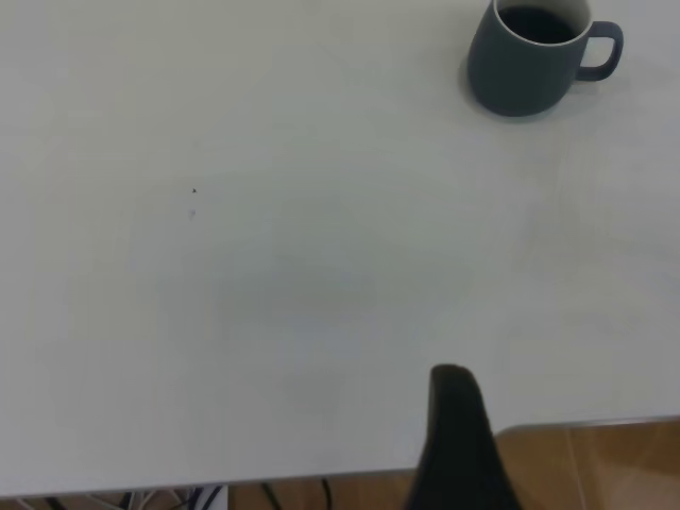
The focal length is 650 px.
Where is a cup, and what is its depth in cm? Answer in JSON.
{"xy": [527, 48], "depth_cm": 52.5}
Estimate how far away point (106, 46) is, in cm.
63.3
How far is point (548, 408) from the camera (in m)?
0.481
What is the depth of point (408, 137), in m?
0.590
